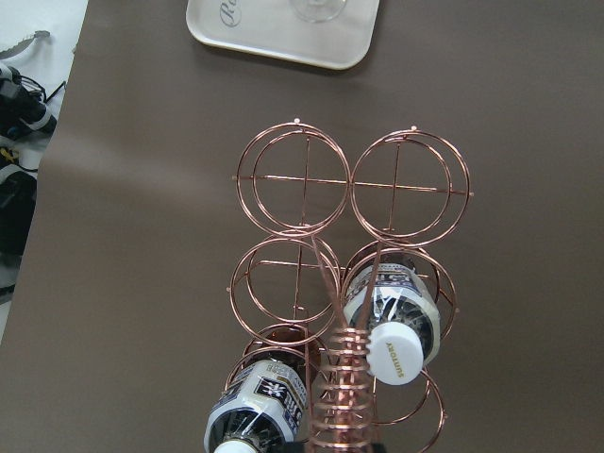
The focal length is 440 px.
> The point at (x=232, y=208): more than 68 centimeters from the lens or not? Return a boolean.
false
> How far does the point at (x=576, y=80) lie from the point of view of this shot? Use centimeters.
50.0 centimeters
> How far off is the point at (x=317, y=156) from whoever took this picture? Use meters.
0.531 meters
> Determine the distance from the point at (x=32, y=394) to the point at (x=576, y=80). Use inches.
30.4 inches
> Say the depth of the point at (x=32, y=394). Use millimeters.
570 millimeters
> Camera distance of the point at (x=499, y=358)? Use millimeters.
508 millimeters
